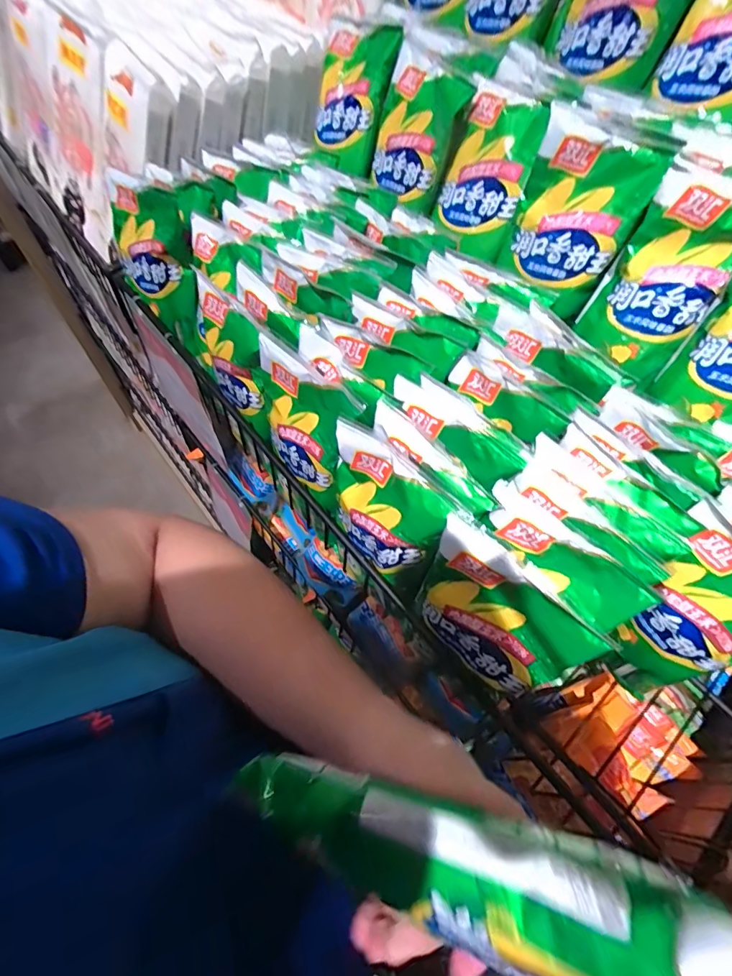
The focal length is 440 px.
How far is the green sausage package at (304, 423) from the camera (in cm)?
36.1
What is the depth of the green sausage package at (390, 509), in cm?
32.9
